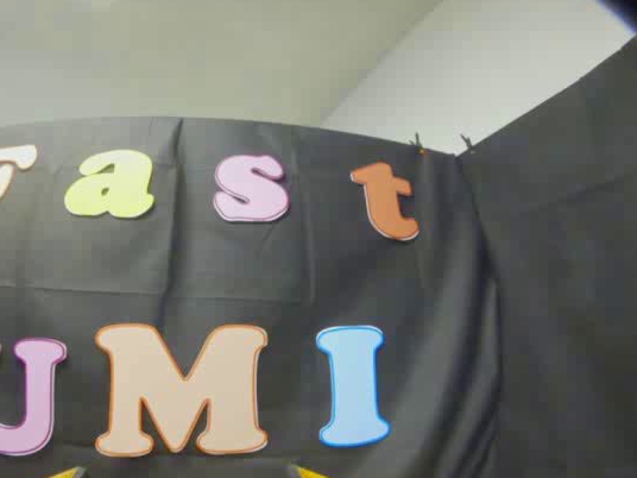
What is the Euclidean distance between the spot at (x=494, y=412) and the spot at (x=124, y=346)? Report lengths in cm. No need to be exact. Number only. 104
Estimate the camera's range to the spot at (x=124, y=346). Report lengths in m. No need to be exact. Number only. 0.69
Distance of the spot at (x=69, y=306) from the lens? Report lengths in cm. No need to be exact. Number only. 69
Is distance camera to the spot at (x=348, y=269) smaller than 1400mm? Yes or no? Yes
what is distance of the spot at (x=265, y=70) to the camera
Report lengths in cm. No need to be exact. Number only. 273
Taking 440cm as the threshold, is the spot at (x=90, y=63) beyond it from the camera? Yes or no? No
